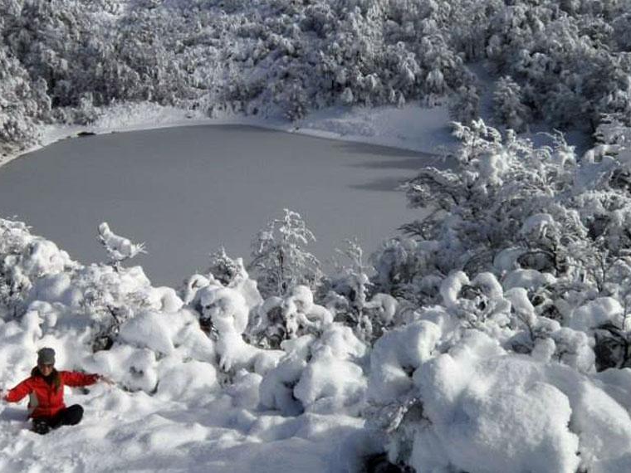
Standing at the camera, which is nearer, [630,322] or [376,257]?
[630,322]

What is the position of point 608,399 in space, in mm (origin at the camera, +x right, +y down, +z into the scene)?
(1409, 785, 3437)

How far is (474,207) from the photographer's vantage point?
32.8ft

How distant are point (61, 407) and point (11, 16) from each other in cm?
3089

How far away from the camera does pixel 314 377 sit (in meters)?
5.11

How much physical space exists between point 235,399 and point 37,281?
3.19 meters

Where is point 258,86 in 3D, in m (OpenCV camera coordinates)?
(-2.53, -6.65, 31.01)

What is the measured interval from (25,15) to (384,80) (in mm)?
16471

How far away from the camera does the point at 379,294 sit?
8646 mm

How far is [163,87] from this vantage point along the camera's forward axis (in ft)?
98.6

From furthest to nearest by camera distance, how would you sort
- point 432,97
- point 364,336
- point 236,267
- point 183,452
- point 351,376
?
1. point 432,97
2. point 236,267
3. point 364,336
4. point 351,376
5. point 183,452

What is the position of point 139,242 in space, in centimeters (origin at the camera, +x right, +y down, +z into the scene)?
(-375, 13, 1482)

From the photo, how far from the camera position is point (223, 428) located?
480 cm

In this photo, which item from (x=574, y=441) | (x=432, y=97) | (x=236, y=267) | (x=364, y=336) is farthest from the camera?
(x=432, y=97)

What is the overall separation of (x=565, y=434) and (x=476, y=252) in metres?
6.02

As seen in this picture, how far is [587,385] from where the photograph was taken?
3.49 meters

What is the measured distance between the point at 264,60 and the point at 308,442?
30.3 m

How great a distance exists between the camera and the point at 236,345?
6298 mm

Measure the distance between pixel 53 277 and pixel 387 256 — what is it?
4.65 metres

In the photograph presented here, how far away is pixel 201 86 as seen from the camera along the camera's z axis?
103ft

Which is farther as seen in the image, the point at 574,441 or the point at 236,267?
the point at 236,267

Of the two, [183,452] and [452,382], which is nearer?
[452,382]

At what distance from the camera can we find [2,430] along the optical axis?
4731 millimetres
